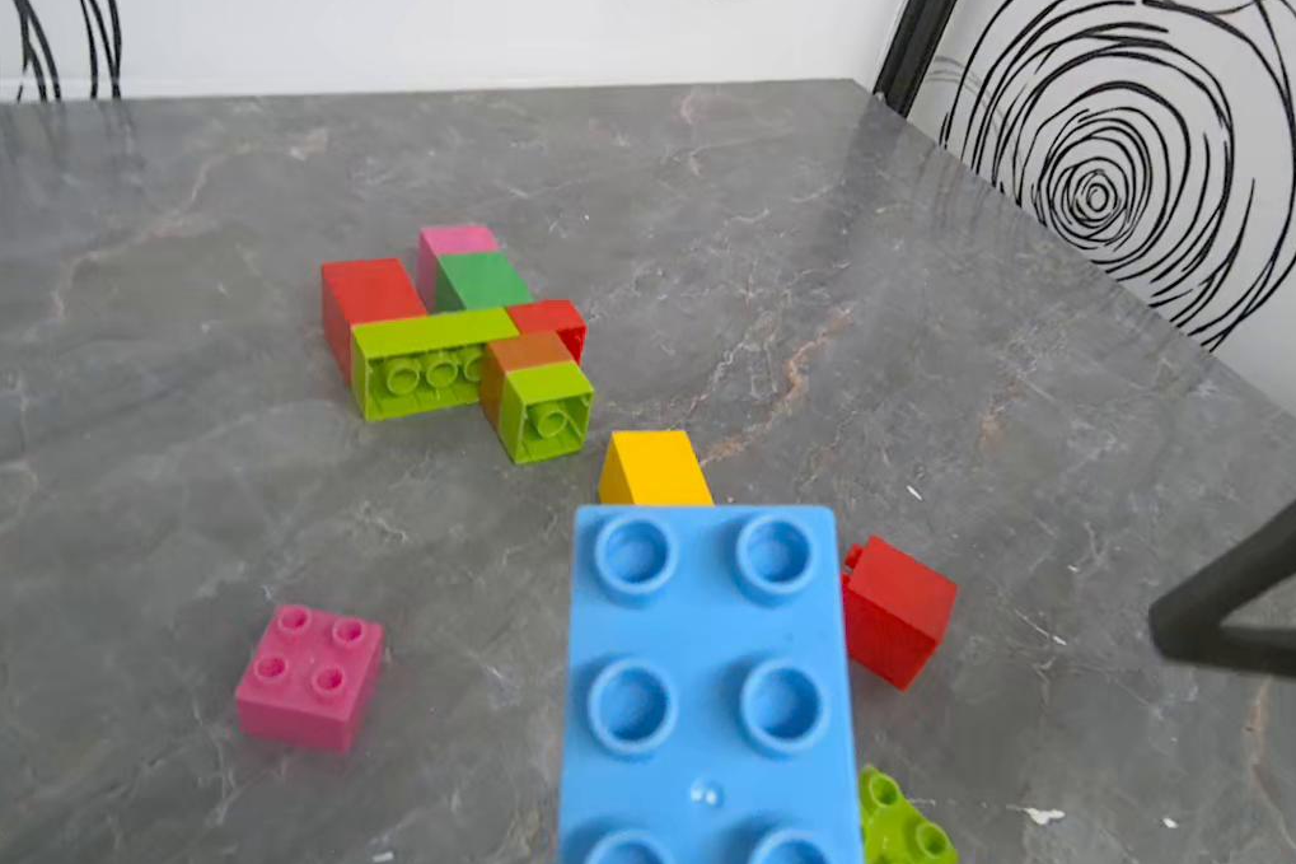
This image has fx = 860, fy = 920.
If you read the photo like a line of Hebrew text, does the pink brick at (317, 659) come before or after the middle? after
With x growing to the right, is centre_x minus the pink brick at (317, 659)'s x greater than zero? yes
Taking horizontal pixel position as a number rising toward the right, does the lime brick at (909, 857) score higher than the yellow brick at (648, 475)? yes
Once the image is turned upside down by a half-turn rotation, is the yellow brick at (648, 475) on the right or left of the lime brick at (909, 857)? right
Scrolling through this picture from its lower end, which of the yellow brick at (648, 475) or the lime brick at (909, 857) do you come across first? the lime brick
